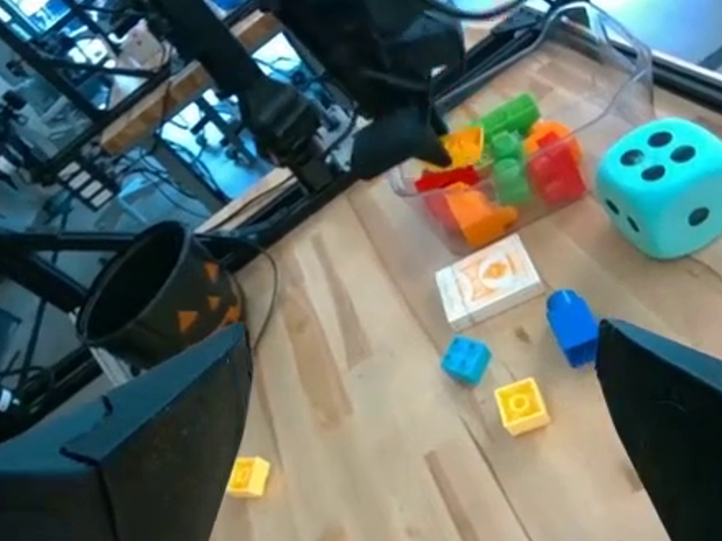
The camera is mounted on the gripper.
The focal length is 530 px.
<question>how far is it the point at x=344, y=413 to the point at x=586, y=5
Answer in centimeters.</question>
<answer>About 59.6 cm, straight-line.</answer>
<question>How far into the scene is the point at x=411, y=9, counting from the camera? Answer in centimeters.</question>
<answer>It's 36.1 cm away.</answer>
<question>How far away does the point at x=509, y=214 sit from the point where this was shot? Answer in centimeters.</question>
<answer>Its depth is about 51.7 cm.</answer>
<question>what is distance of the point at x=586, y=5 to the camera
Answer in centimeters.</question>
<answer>Roughly 67.6 cm.</answer>
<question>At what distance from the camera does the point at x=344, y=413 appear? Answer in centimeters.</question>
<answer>The point at x=344, y=413 sits about 52.2 cm away.</answer>
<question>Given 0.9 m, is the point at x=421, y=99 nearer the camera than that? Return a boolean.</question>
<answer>True</answer>
